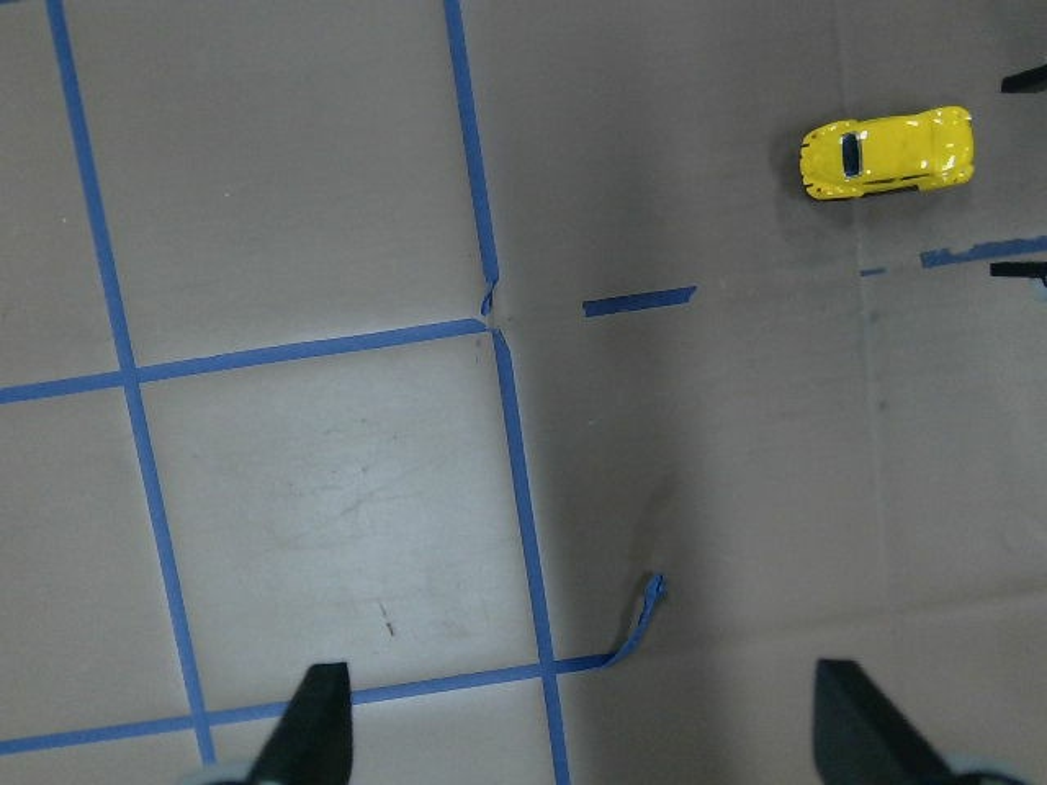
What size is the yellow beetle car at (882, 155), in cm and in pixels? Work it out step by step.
True span ≈ 10.2 cm
Edges: (800, 166), (972, 144)
Apparent span = √((972 - 800)² + (166 - 144)²) = 173 px
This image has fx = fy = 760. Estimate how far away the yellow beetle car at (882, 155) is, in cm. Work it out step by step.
Depth = focal length · true span / apparent span = 760 · 10.2 / 173 = 44.8 cm
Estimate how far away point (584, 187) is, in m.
0.486
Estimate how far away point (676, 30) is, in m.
0.476
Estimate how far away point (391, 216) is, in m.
0.484
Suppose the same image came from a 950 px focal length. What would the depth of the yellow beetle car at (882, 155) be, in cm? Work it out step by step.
Depth = focal length · true span / apparent span = 950 · 10.2 / 173 = 56.0 cm
